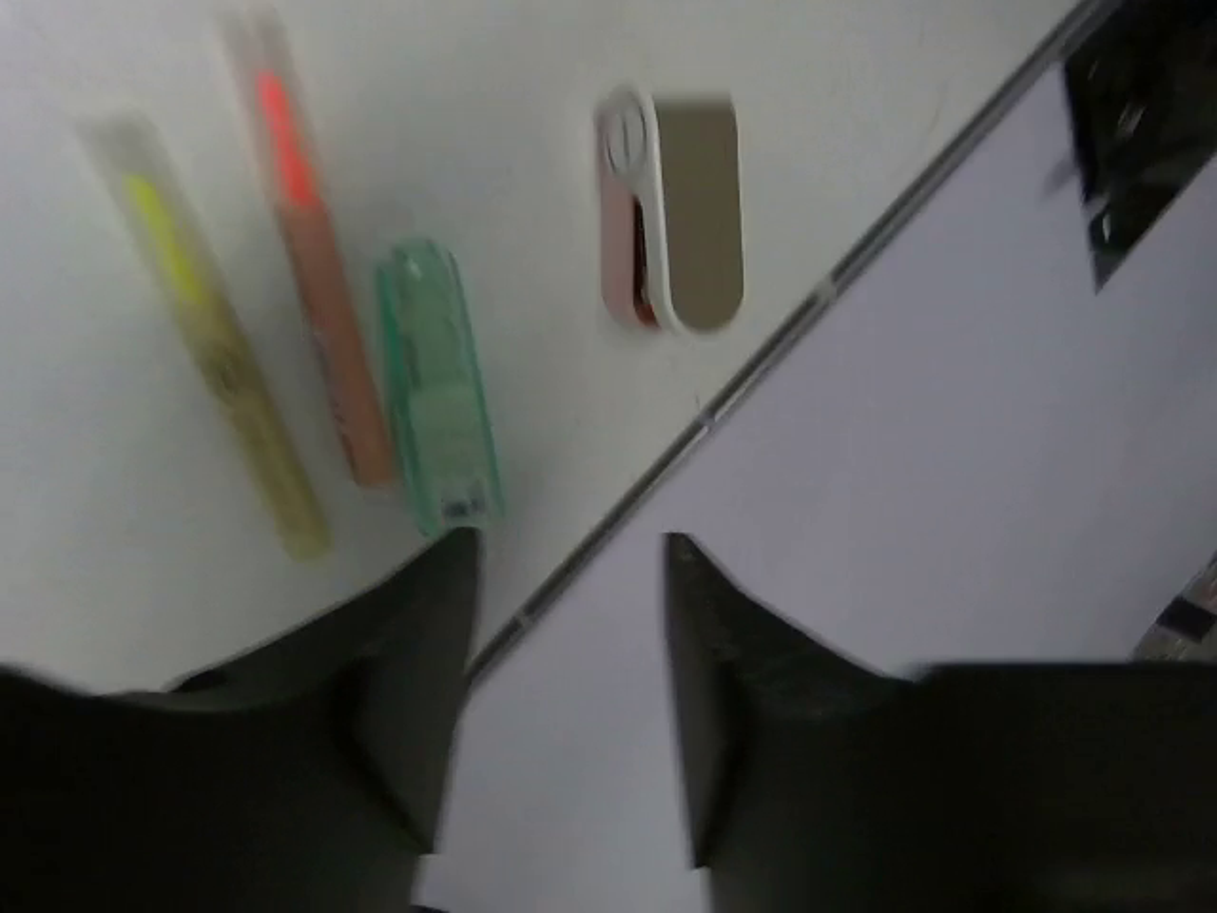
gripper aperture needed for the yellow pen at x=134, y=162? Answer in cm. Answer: roughly 1.2 cm
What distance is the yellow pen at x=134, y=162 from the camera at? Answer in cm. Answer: roughly 15.7 cm
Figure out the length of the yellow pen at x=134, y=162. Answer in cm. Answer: roughly 11.3 cm
